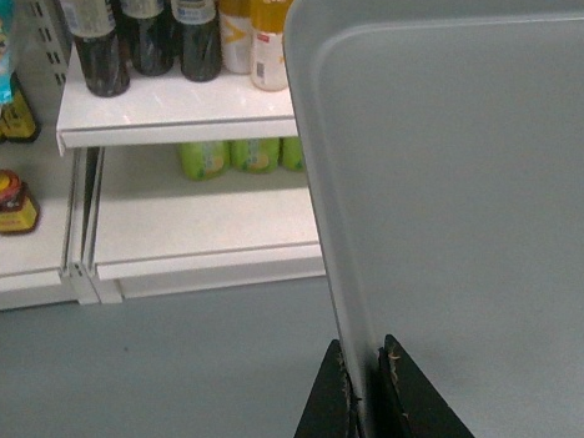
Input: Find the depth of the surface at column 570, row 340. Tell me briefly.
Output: Around 10.3 cm.
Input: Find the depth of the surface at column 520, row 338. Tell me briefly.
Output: Around 10.3 cm.
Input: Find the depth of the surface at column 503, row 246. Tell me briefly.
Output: Around 11.5 cm.
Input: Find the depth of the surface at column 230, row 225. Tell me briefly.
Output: Around 97.3 cm.
